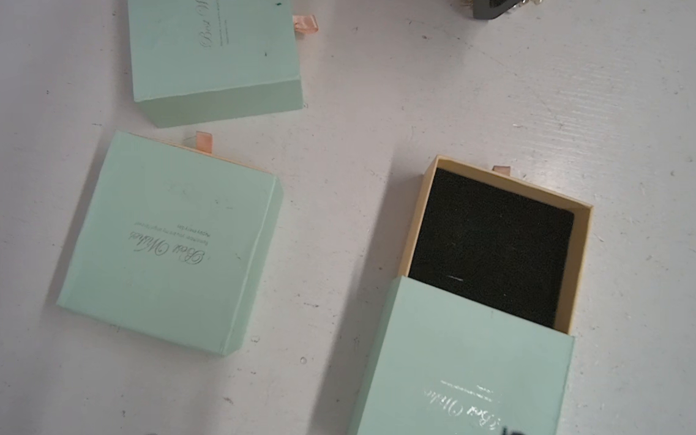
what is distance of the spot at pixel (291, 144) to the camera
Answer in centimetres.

Roughly 25.0 centimetres.

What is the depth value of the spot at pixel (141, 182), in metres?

The camera is 0.195 metres from the spot at pixel (141, 182).

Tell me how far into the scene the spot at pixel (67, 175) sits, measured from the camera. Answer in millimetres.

232 millimetres or so.

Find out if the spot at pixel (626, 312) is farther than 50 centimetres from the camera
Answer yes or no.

no

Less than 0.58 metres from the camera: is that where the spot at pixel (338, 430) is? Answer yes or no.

yes

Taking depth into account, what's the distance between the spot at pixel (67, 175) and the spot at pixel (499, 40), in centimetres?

Around 28.5 centimetres, point to point.

